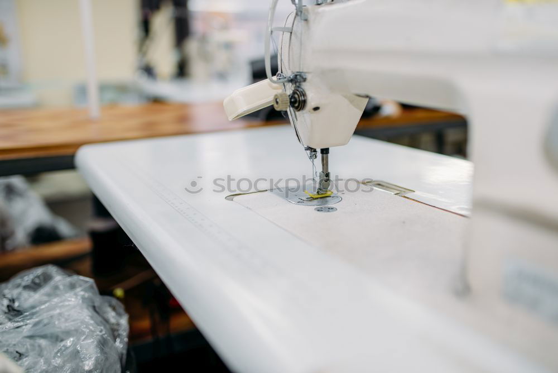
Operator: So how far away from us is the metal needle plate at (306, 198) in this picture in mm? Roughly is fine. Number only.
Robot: 580
